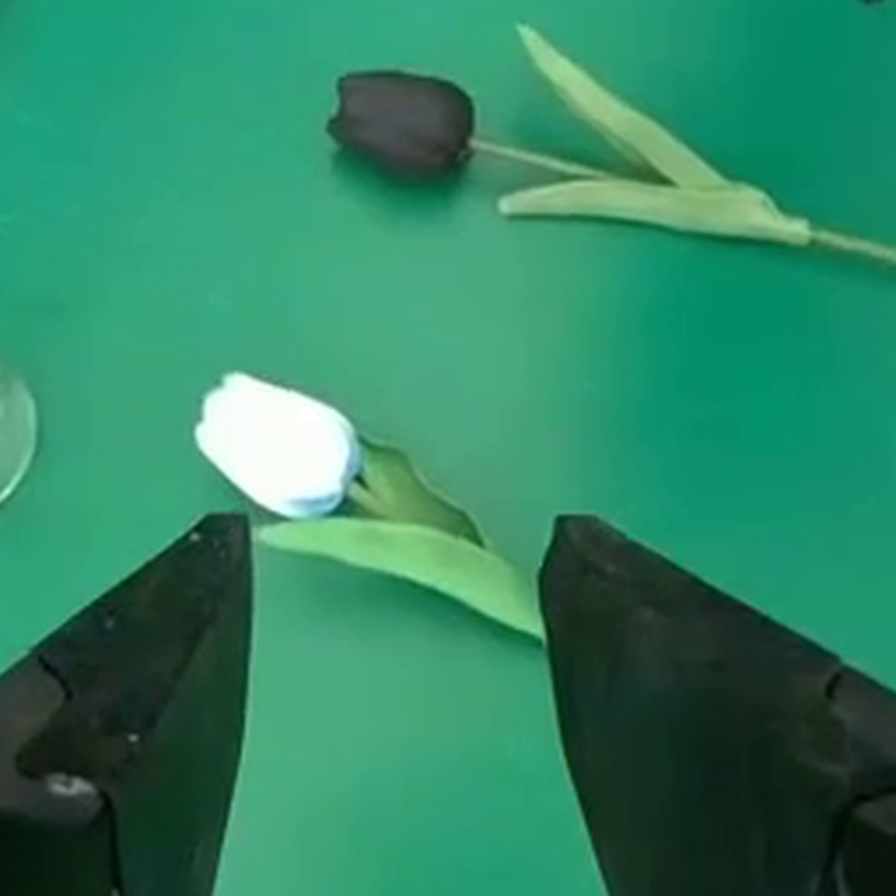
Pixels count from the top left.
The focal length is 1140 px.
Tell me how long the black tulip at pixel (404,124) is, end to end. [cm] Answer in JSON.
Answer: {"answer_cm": 4.5}
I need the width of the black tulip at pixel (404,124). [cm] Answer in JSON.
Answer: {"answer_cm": 3.1}
